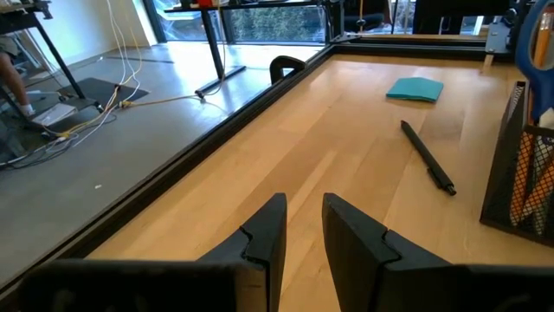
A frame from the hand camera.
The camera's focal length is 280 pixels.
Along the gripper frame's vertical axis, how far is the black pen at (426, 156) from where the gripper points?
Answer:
You'd move 5.2 cm down.
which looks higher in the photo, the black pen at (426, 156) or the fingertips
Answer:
The black pen at (426, 156) is higher in the photo.
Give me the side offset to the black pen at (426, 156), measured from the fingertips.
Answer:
It comes to 15.9 cm right.
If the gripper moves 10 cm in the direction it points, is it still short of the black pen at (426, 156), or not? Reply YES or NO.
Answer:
YES
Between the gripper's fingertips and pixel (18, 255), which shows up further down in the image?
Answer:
In the image, pixel (18, 255) appears further down.
